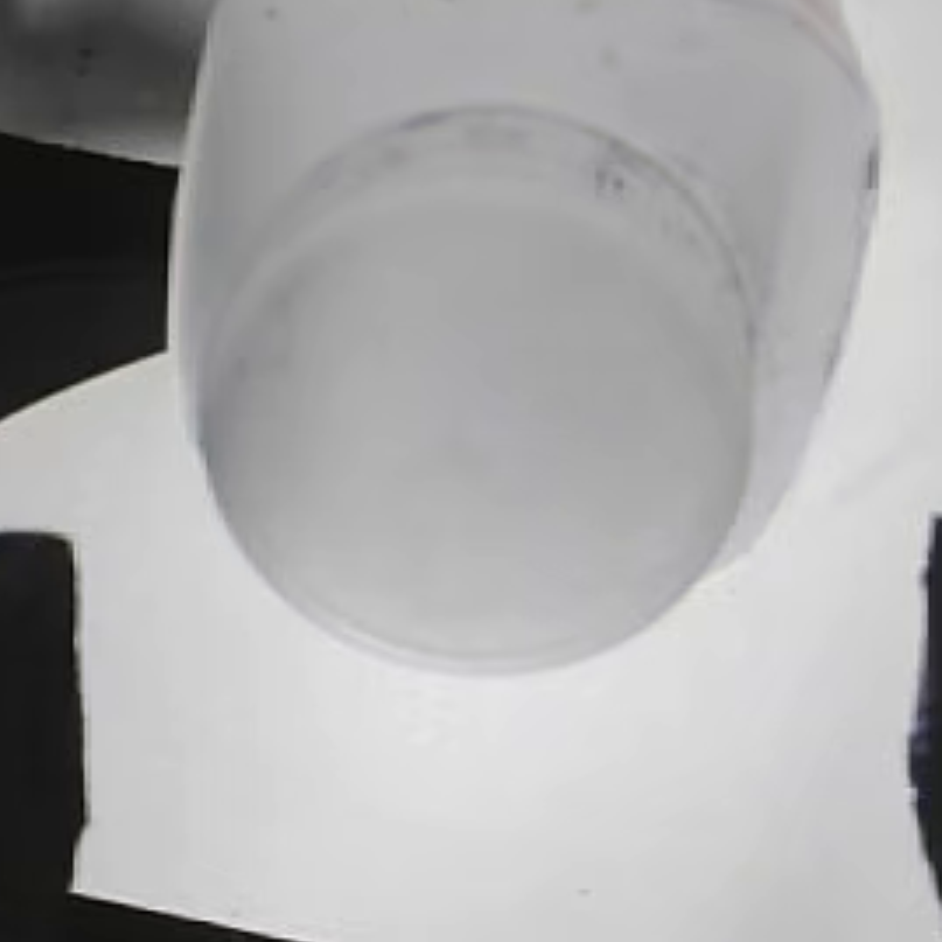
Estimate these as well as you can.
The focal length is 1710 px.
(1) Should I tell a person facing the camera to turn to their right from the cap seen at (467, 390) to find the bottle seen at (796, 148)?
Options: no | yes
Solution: no
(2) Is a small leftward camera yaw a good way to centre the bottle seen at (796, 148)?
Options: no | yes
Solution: no
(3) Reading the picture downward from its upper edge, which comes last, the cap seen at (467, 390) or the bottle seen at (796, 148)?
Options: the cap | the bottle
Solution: the cap
